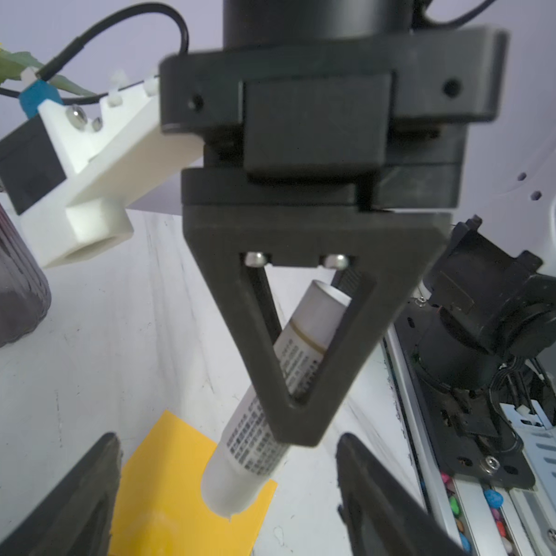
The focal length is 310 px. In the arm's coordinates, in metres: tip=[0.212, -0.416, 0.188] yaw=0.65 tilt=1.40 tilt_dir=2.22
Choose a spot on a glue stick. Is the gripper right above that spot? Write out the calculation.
Glue stick: pixel (247, 456)
Spot straight below the gripper: (229, 503)
Offset right in the image ≈ 0.007 m
Offset up in the image ≈ 0.009 m
Image right, in the arm's axes = (cos(yaw), sin(yaw)) = (cos(0.65), sin(0.65)) = (0.796, 0.605)
Image up, in the arm's axes = (-sin(yaw), cos(yaw)) = (-0.605, 0.796)
Move = offset right × image right + offset up × image up = 0.007 × (0.796, 0.605) + 0.009 × (-0.605, 0.796) = (0.000, 0.011) m
Target = tip + move = (0.212, -0.416) + (0.000, 0.011) = (0.212, -0.405) m
Distance to move = √(0.000² + 0.011²) = 0.011 m
Lined up (within 0.02 m)? 0.011 < 0.02, so yes
